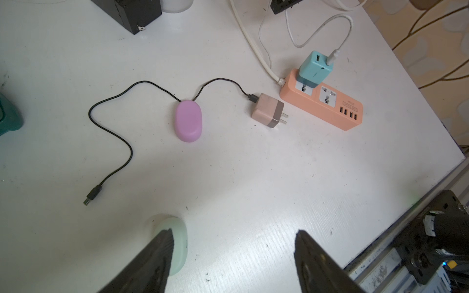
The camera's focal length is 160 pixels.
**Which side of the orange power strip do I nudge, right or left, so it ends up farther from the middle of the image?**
Left

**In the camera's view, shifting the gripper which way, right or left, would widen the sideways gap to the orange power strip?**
Left

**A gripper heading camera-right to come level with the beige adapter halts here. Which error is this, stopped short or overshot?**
Stopped short

